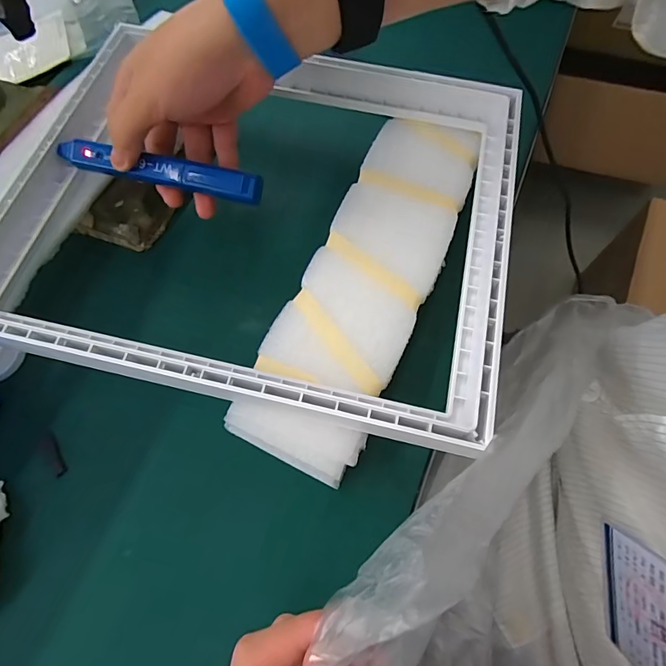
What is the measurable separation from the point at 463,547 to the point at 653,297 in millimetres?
864

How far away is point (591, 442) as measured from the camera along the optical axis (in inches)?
13.85

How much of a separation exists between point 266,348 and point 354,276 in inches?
3.03

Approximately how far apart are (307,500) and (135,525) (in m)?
0.110

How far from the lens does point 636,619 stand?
10.84 inches

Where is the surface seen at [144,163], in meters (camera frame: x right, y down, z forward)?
(-0.128, -0.115, 0.298)

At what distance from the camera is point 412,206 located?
1.040 feet

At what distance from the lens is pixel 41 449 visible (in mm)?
283

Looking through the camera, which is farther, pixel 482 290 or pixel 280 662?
pixel 482 290

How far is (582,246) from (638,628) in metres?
1.199

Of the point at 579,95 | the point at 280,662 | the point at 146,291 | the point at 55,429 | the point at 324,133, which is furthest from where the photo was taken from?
the point at 579,95

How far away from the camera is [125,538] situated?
27.2 cm

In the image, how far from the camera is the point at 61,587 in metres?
0.256

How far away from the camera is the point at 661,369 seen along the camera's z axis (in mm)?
289

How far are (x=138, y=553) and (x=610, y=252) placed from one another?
1.119 meters

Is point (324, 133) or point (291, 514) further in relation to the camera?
point (324, 133)

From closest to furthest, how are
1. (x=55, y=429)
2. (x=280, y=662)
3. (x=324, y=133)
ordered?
(x=280, y=662) < (x=55, y=429) < (x=324, y=133)

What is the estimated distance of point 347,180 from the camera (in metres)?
0.378

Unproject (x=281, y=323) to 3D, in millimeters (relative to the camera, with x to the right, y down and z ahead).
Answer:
(-34, -6, 285)

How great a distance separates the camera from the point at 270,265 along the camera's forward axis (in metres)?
0.376

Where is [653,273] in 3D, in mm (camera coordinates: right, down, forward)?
(615, -115, 841)

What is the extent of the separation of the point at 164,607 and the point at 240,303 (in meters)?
0.216
